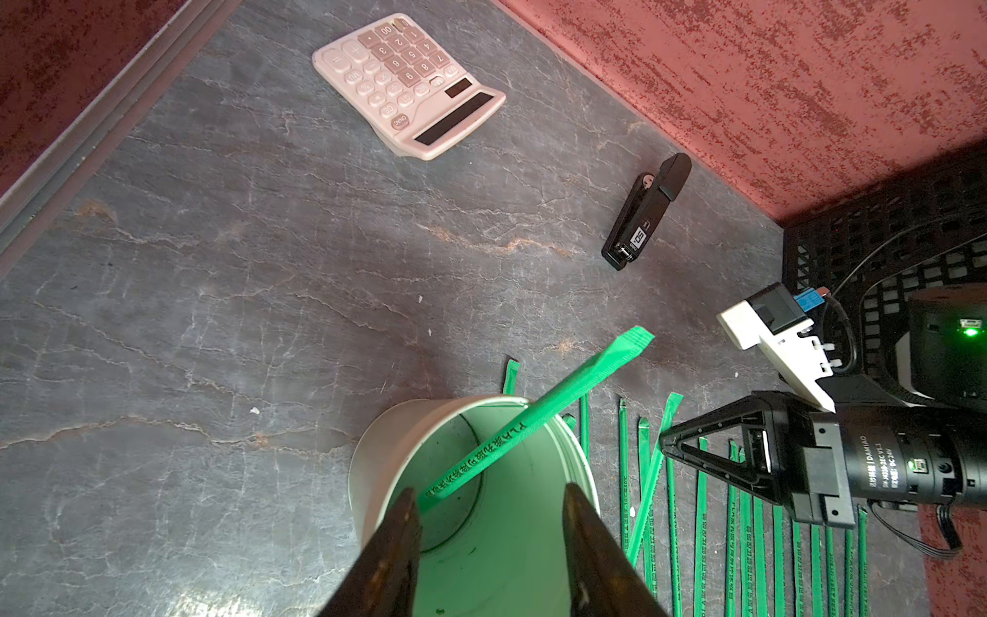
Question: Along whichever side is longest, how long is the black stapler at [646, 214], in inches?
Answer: I'd put the black stapler at [646, 214] at 5.9 inches.

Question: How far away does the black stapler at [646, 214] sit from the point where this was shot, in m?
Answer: The depth is 0.392 metres.

